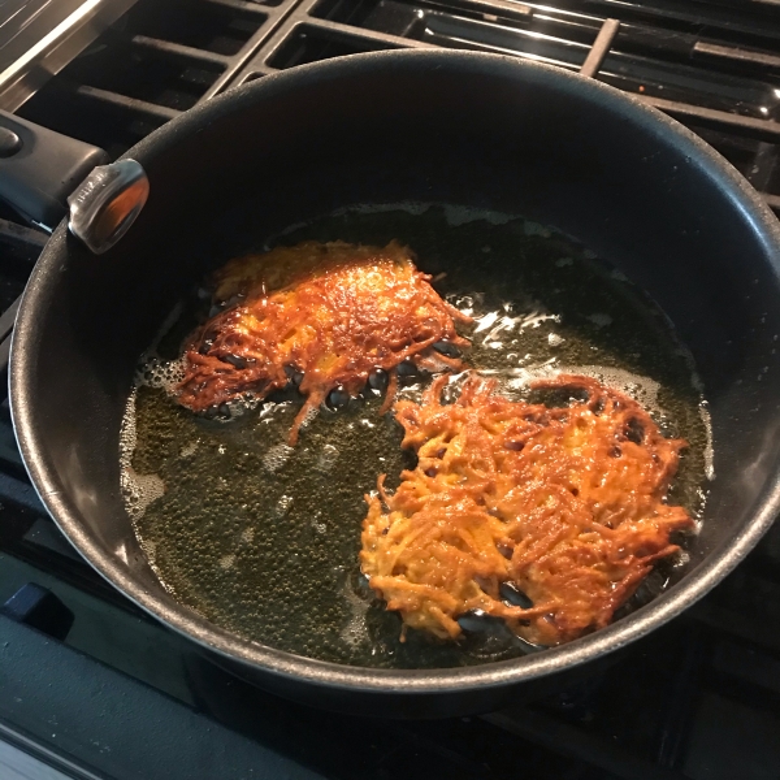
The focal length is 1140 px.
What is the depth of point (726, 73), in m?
0.443
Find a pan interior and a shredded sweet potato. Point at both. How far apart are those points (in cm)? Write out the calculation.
Pan interior: pixel (312, 495), depth ~ 39.6 cm
Shredded sweet potato: pixel (524, 508), depth ~ 37.6 cm
Difference across the image ~ 7.1 cm
Depth difference = 39.6 - 37.6 = 2.0 cm
Straight-line distance = sqrt(difference across the image**2 + depth difference**2) = sqrt(7.1**2 + 2.0**2) = 7.4 cm
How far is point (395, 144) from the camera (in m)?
0.448
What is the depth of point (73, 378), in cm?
39.0
